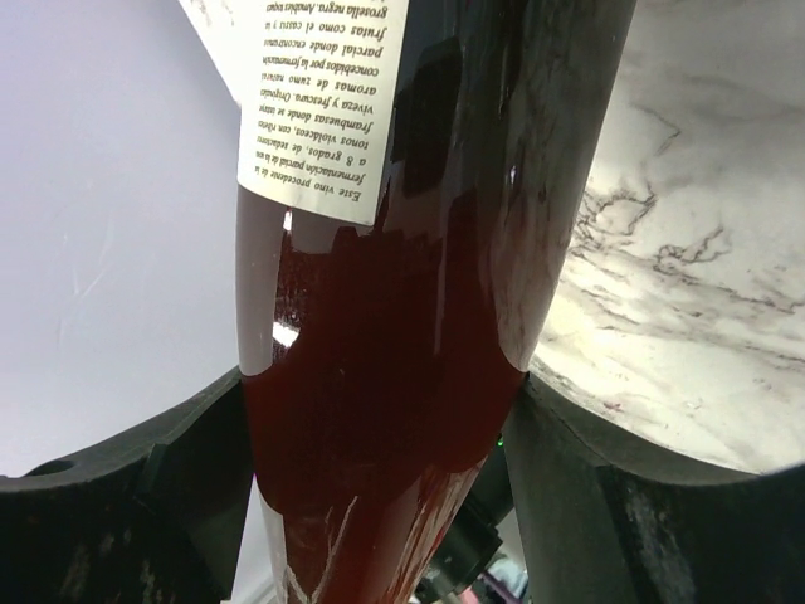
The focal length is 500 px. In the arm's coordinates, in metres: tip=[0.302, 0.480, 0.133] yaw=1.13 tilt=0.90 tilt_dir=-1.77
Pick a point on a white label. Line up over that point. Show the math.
White label: at (317, 101)
Spot straight below the gripper: (613, 192)
Error right in the image ≈ -0.010 m
Error up in the image ≈ 0.089 m
Image right, in the arm's axes = (cos(yaw), sin(yaw)) = (cos(1.13), sin(1.13)) = (0.427, 0.904)
Image up, in the arm's axes = (-sin(yaw), cos(yaw)) = (-0.904, 0.427)
Move = error right · image right + error up · image up = -0.010 · (0.427, 0.904) + 0.089 · (-0.904, 0.427) = (-0.085, 0.029) m
Target = tip + move = (0.302, 0.480) + (-0.085, 0.029) = (0.217, 0.509) m
Distance to move = √((-0.085)² + 0.029²) = 0.090 m
Lined up before the move (within 0.02 m)? 0.090 ≥ 0.02, so no
